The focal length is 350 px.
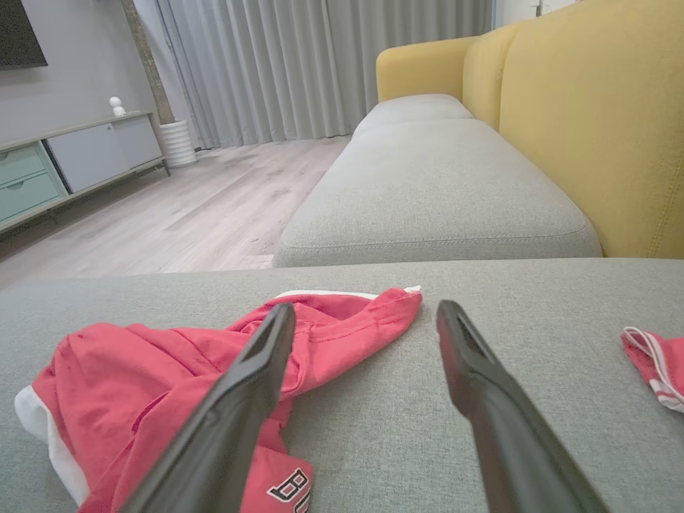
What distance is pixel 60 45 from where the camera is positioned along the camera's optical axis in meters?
2.470

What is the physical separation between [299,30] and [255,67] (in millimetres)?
546

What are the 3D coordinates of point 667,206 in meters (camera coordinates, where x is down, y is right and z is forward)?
(-0.069, 0.444, 0.449)

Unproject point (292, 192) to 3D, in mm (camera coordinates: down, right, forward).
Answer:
(-367, -285, 2092)

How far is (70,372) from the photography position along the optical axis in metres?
0.233

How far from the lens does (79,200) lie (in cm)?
270.3

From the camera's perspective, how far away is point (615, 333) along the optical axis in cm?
26.2

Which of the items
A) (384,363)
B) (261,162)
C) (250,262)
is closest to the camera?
(384,363)

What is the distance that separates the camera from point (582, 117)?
2.136 ft

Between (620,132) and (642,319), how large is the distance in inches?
15.47

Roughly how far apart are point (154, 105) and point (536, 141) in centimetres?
332.6

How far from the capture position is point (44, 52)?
2372 mm

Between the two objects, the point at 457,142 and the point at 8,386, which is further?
the point at 457,142

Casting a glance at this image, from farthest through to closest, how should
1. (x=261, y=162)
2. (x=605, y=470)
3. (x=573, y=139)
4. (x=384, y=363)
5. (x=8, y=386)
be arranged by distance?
(x=261, y=162) → (x=573, y=139) → (x=8, y=386) → (x=384, y=363) → (x=605, y=470)

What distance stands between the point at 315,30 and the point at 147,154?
181.9 centimetres

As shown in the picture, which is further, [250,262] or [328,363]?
[250,262]

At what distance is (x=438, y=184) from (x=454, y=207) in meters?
0.098

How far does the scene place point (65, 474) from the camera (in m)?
0.194

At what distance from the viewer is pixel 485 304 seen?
31.7 centimetres

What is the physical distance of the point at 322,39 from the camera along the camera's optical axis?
3288mm

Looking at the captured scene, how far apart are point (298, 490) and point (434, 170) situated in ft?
2.295

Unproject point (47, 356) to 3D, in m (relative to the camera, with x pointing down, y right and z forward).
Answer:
(0.098, -0.289, 0.343)
